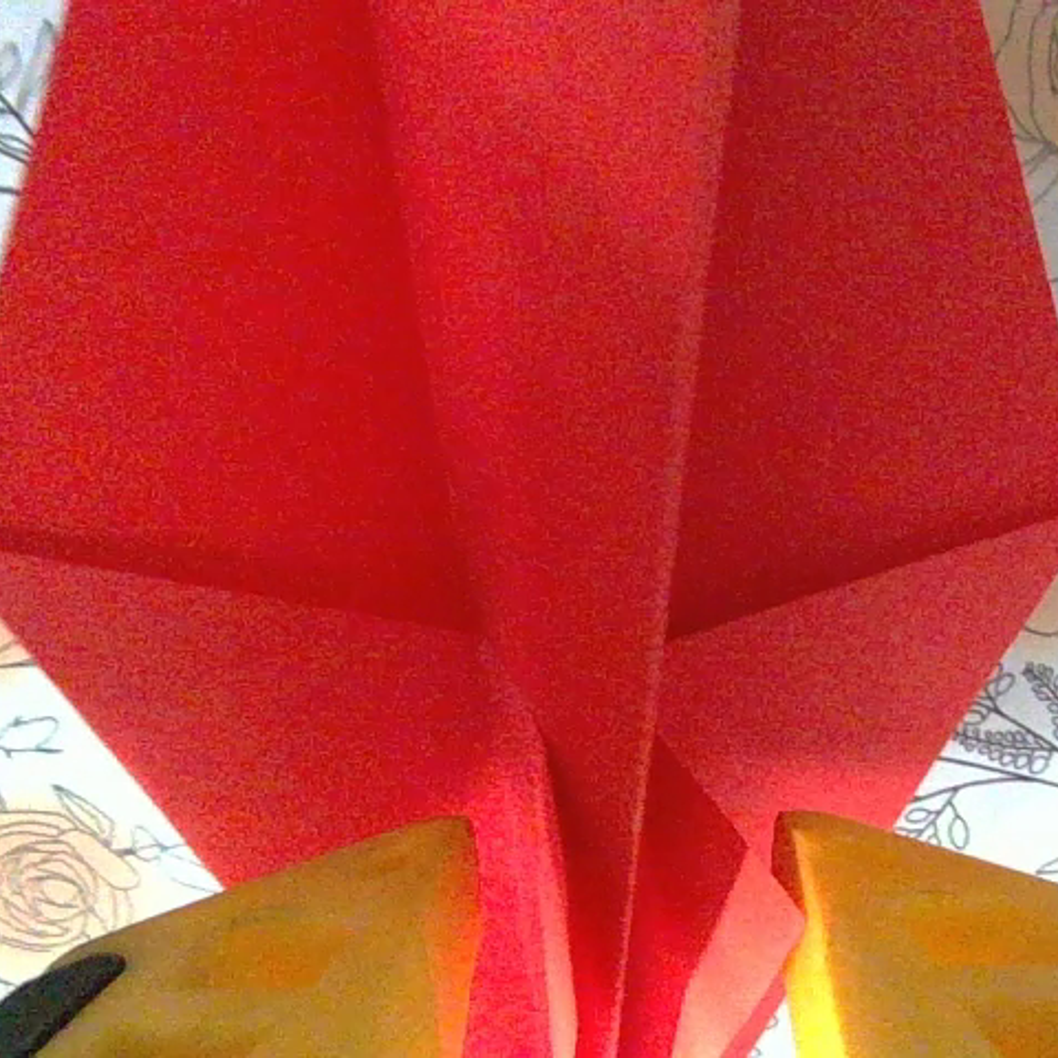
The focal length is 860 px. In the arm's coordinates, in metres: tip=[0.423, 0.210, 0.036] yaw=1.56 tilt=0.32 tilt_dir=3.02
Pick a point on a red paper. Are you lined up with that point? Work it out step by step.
Red paper: pixel (369, 380)
Where the gripper would land: (619, 777)
Error right in the image: about -0.024 m
Error up in the image: about 0.051 m
Image right, in the arm's axes = (cos(yaw), sin(yaw)) = (cos(1.56), sin(1.56)) = (0.011, 1.000)
Image up, in the arm's axes = (-sin(yaw), cos(yaw)) = (-1.000, 0.011)
Move = error right * image right + error up * image up = -0.024 * (0.011, 1.000) + 0.051 * (-1.000, 0.011) = (-0.051, -0.023) m
Target = tip + move = (0.423, 0.210) + (-0.051, -0.023) = (0.372, 0.187) m
Length of the move = sqrt((-0.051)^2 + (-0.023)^2) = 0.056 m
Lined up (within 0.02 m)? 0.056 >= 0.02, so no
